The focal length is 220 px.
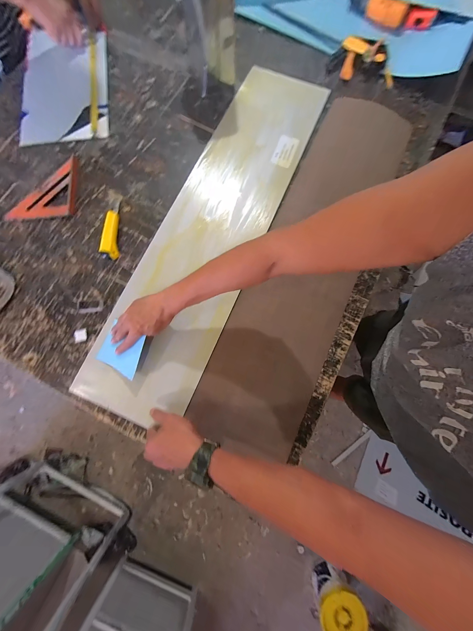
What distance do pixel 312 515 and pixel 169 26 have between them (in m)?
1.37

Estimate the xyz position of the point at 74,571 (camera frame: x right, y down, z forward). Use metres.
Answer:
(-0.783, 1.234, 1.074)

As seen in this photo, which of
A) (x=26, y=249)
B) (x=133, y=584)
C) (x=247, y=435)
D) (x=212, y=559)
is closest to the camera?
(x=247, y=435)

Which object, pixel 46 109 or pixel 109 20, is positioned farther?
pixel 109 20

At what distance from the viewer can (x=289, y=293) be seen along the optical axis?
585mm

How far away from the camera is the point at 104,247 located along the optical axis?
528mm

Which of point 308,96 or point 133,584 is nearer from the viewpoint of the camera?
point 308,96

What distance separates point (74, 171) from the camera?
60.8 centimetres

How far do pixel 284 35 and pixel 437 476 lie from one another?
126.2 centimetres

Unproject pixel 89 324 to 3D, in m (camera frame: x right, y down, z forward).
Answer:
(-0.346, 0.022, 0.522)

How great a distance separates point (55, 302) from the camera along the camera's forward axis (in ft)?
1.75

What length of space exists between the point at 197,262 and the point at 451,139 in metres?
2.30

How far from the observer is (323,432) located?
1330 mm

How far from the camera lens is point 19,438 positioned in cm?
135.6

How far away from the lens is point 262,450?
457 mm

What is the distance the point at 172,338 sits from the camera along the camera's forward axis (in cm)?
51.8

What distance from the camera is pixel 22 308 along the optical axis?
1.741 feet

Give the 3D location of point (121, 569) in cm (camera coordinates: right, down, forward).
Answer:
(-58.0, 128.5, 112.5)

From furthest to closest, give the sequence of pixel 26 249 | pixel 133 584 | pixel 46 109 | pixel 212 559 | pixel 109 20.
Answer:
pixel 212 559 > pixel 133 584 > pixel 109 20 > pixel 46 109 > pixel 26 249

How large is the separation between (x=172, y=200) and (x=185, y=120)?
0.28 metres

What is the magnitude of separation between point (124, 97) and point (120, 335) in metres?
0.72

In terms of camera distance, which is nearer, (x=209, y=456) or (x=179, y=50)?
(x=209, y=456)

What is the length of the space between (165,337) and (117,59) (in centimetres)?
93.3
